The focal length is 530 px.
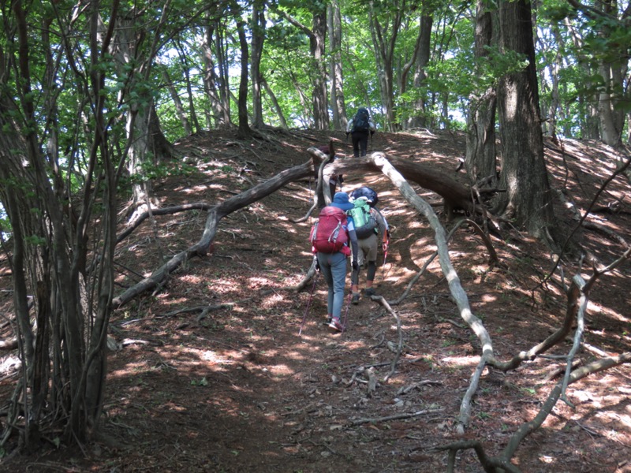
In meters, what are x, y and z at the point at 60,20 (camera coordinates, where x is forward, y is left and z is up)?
(3.60, 1.74, 1.47)

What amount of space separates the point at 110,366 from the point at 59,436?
1842 mm

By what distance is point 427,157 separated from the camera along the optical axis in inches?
633

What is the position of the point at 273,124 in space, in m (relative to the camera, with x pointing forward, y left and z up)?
(42.72, 3.41, 9.09)

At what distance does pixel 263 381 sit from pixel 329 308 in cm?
185

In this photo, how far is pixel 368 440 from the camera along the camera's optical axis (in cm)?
480

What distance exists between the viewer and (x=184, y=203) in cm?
1127

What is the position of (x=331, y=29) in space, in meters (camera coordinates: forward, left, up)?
(23.16, -0.71, 9.08)

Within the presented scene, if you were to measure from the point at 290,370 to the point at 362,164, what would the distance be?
16.5 ft

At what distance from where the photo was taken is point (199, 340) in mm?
6672

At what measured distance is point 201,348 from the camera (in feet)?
21.2

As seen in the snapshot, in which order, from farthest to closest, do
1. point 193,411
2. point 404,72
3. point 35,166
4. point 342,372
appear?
point 404,72 > point 342,372 > point 193,411 > point 35,166

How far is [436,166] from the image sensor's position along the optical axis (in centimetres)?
1482

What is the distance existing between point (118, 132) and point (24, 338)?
1829mm

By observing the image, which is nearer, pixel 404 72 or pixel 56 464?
pixel 56 464

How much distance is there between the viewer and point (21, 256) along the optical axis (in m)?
4.14

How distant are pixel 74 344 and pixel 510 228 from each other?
27.8ft

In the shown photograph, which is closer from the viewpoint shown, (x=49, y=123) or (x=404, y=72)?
(x=49, y=123)

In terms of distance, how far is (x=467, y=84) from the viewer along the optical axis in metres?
9.62

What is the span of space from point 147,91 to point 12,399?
262 centimetres

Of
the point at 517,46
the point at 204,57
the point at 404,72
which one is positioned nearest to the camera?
the point at 517,46

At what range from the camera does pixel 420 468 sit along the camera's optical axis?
169 inches

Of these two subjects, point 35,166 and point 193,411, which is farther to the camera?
point 193,411
